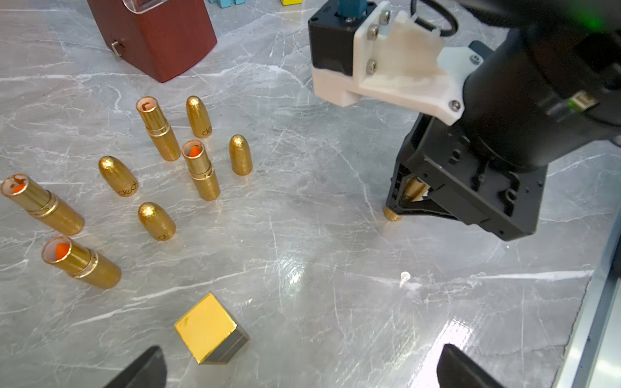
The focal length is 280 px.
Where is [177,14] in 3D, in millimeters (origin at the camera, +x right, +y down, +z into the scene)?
(-137, -174, 290)

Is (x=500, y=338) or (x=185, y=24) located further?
(x=185, y=24)

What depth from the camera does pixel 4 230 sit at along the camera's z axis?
21.9 cm

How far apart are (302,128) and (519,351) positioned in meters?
0.26

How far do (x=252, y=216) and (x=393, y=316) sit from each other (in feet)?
0.46

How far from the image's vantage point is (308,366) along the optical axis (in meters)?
0.20

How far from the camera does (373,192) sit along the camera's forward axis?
270 mm

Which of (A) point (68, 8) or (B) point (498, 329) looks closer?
(B) point (498, 329)

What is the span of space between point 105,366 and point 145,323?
0.03 m

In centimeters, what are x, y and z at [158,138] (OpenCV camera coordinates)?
(-13.1, -4.5, 23.9)

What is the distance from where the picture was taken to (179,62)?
312 mm

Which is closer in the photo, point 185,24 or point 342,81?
point 342,81

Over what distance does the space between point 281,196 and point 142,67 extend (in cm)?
21.6

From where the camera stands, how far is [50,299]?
0.654ft

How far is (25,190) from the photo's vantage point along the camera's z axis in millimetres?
177

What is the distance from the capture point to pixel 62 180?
9.63 inches

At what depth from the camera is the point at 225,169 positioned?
267 mm
